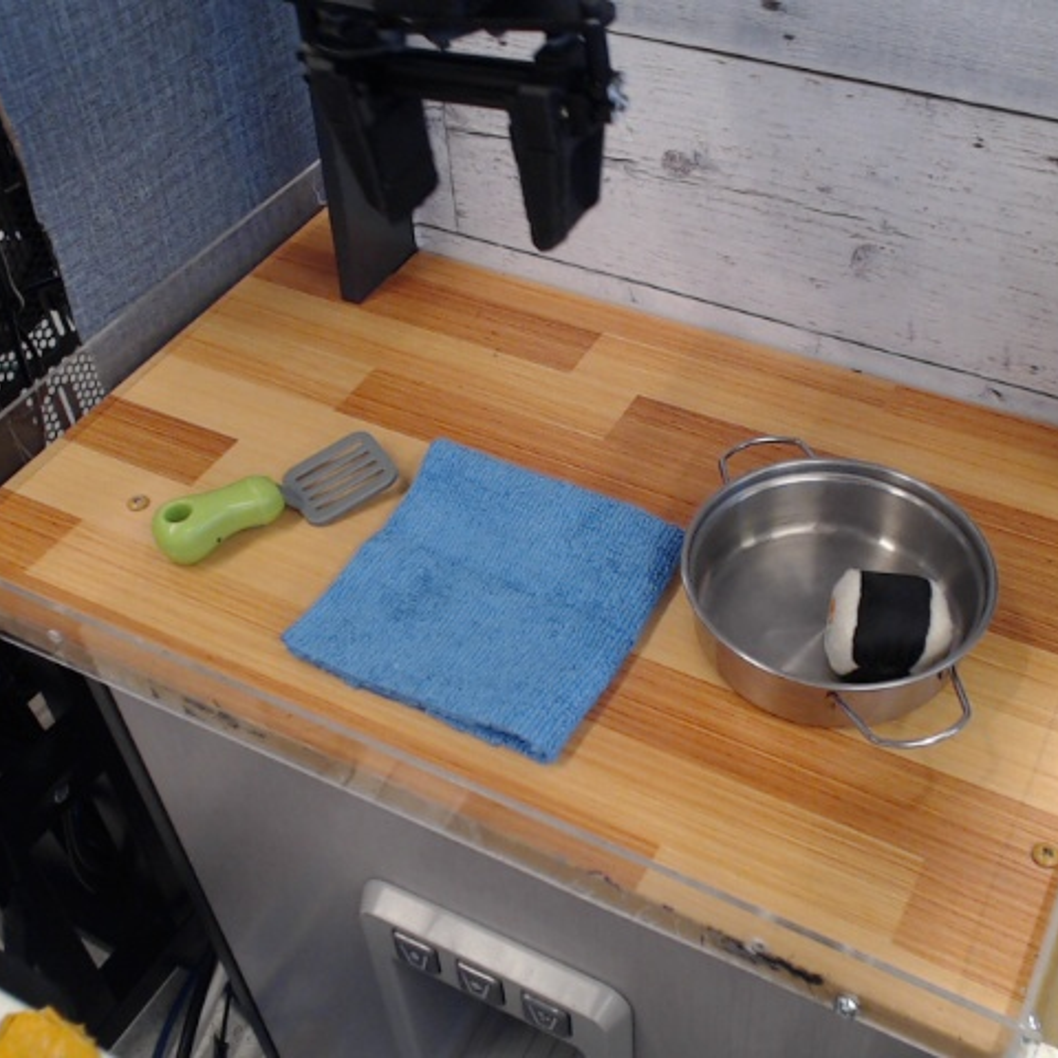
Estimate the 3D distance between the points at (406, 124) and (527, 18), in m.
0.072
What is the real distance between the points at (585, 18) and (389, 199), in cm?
9.3
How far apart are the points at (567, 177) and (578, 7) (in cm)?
4.3
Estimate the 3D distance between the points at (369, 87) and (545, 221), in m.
0.062
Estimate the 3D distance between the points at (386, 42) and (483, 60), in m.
0.035
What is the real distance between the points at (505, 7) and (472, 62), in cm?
2.5
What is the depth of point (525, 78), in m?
0.345
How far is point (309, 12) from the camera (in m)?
0.374
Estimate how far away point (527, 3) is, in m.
0.343
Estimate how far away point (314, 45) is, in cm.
38.1
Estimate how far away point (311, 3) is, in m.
0.365
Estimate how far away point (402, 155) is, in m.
0.397
